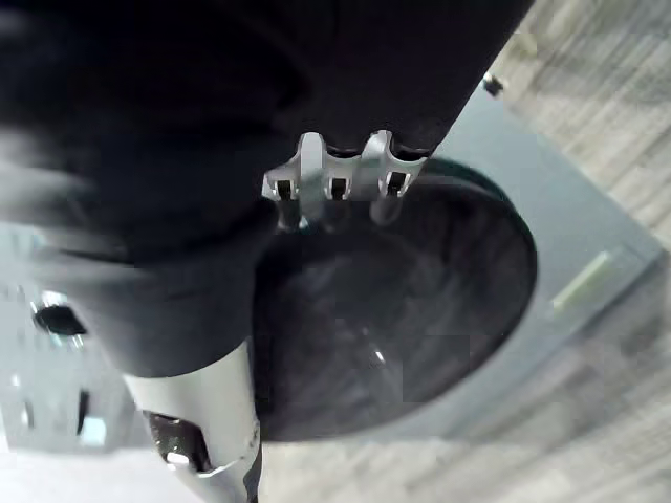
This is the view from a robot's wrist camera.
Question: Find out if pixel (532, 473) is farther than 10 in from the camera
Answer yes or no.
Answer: yes

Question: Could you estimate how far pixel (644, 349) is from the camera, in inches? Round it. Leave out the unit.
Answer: 18

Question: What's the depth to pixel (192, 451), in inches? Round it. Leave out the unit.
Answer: 3

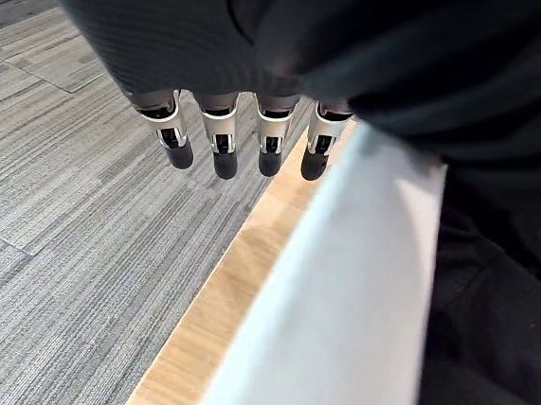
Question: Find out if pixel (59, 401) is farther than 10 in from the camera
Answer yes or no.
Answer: yes

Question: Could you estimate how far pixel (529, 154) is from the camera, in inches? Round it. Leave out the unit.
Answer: 2

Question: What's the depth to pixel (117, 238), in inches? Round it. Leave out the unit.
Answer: 28

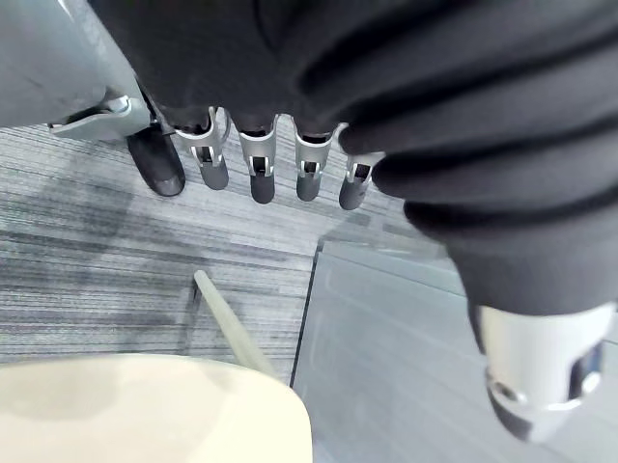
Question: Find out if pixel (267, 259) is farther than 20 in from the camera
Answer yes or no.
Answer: yes

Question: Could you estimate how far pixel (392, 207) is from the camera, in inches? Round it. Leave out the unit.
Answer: 31

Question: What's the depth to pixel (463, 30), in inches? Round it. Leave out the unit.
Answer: 2

